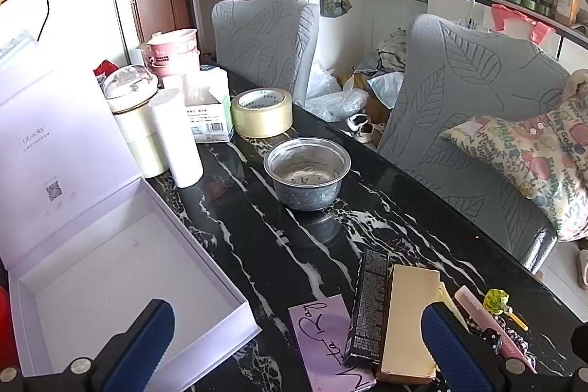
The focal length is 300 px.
Prompt: If the purple card at column 330, row 348 were picked up and set down right beside the jar, would it have moved mostly toward the camera or away from the camera?
Response: Away from the camera

Prompt: If only the left half of the picture were blacked out, would the jar be mostly blacked out too?
Response: Yes

Prompt: If a sensor reports each object's distance from the lens in meters, which reading would be lower, the jar or the purple card at column 330, row 348?
Response: The purple card

